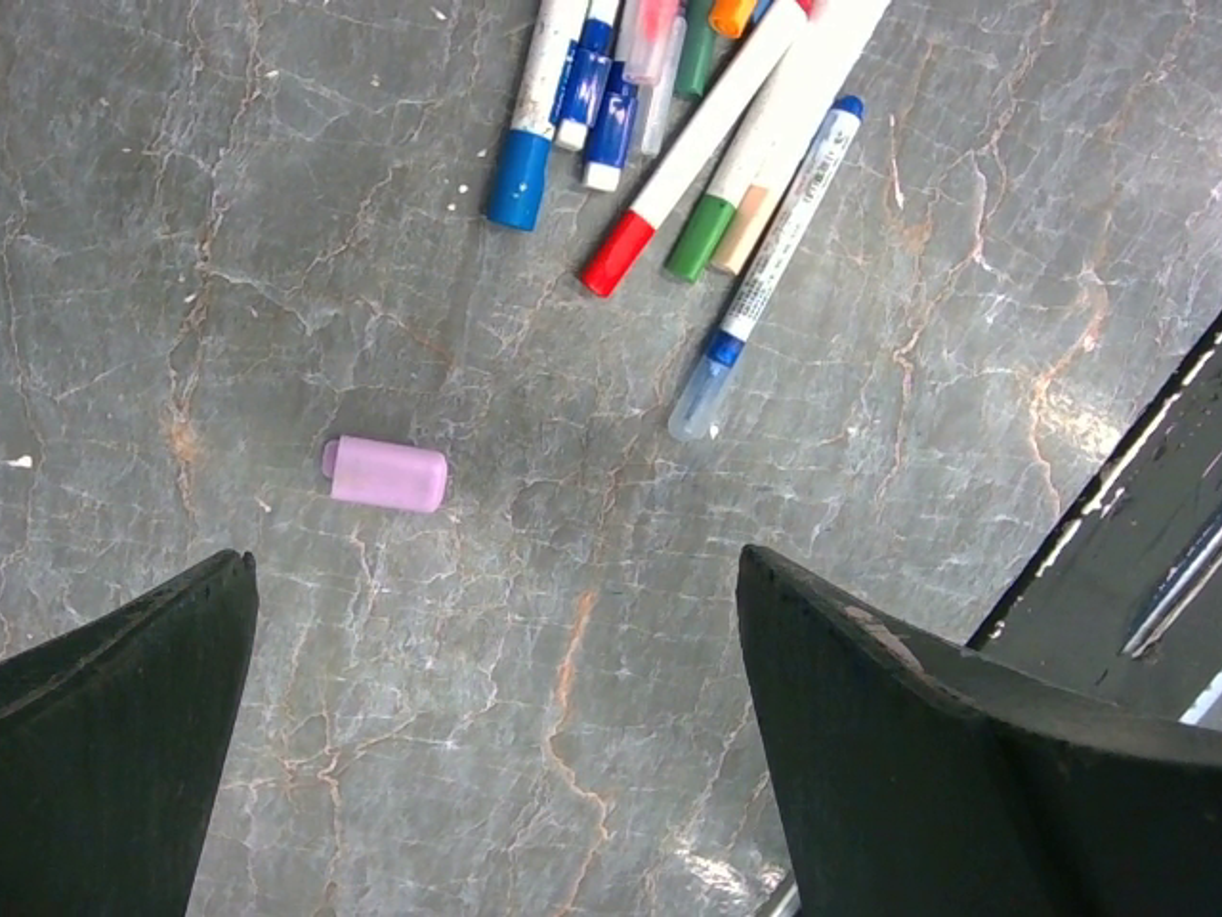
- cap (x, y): (384, 474)
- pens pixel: (694, 136)
